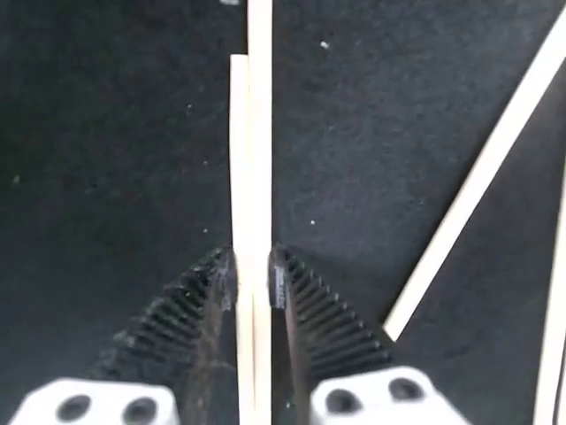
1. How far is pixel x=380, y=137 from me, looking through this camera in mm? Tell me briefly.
Roughly 109 millimetres from the viewpoint.
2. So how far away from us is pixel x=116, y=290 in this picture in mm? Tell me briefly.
Looks like 123 millimetres.
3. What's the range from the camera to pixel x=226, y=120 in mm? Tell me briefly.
Roughly 106 millimetres from the viewpoint.
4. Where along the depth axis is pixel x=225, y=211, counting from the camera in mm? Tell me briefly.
I'd estimate 115 millimetres.
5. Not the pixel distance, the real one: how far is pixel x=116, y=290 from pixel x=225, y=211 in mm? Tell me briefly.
approx 43 millimetres
